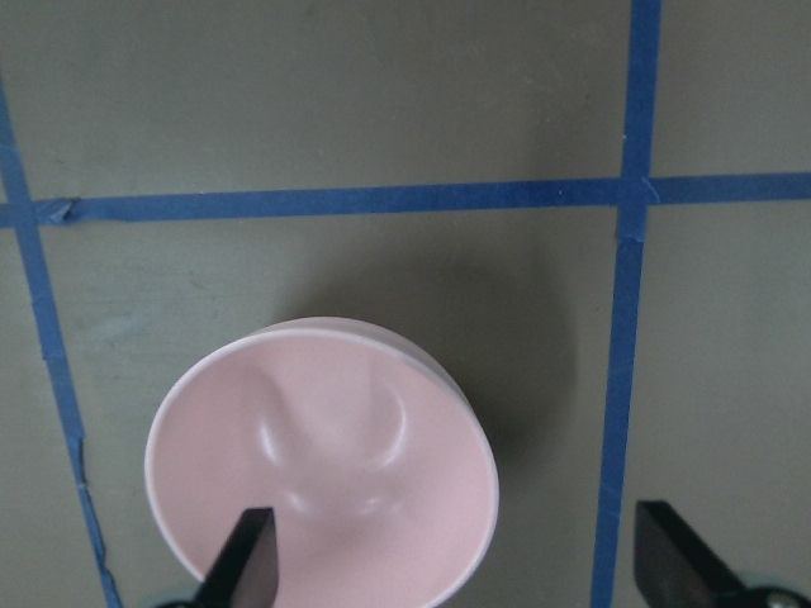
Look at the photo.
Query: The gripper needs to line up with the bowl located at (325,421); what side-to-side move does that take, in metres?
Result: left: 0.047
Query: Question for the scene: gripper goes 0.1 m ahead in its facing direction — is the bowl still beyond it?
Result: No.
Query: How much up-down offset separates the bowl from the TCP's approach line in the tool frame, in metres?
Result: up: 0.002
